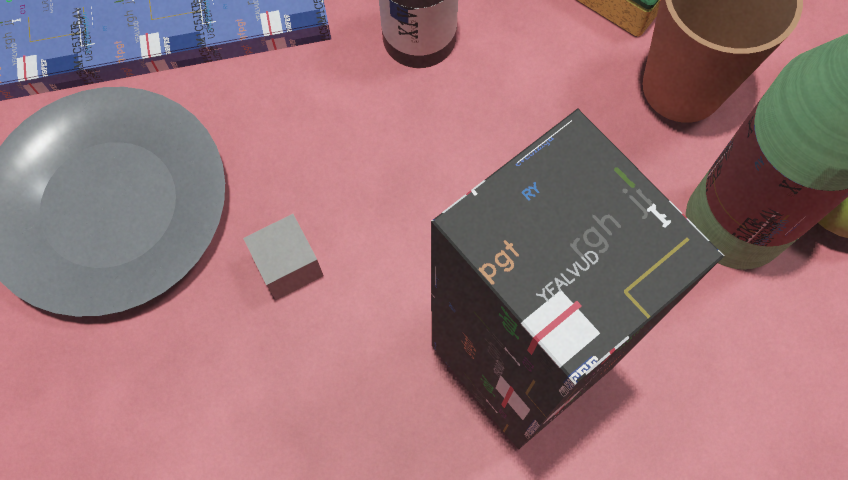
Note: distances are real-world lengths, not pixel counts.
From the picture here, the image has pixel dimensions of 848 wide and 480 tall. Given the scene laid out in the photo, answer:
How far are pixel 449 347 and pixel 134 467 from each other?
182mm

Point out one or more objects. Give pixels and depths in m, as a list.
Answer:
- cup (704, 67): 0.454 m
- cube (283, 256): 0.467 m

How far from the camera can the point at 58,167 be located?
0.515 meters

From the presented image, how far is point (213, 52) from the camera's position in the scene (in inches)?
21.04

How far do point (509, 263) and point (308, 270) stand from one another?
205 mm

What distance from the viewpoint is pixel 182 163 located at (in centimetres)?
51.0

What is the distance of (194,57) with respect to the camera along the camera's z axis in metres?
0.535

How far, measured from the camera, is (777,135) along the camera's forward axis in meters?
0.376

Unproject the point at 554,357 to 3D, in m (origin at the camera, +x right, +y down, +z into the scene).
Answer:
(0.042, 0.038, 0.281)

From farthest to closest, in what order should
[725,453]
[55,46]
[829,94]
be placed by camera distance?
[55,46] → [725,453] → [829,94]

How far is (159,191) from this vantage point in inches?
20.06

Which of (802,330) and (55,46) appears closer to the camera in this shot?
(802,330)

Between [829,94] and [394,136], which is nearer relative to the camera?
[829,94]

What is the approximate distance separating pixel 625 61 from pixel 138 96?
0.980ft

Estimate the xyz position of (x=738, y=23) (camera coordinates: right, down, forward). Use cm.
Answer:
(18.1, -12.4, 49.8)

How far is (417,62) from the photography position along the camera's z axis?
0.534 meters

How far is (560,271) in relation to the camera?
29.1 cm

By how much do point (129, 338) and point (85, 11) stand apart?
20.8 cm
